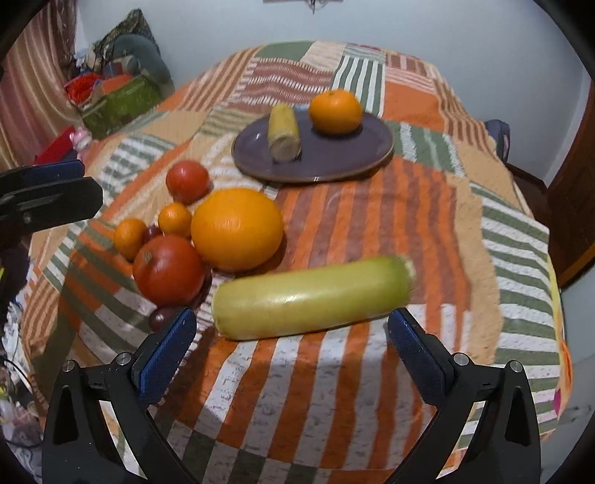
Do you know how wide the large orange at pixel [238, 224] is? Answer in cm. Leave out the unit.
6
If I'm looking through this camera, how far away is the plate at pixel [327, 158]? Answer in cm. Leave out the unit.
23
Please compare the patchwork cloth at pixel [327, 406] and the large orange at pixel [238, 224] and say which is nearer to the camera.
patchwork cloth
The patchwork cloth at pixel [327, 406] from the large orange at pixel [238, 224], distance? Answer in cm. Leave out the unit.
11
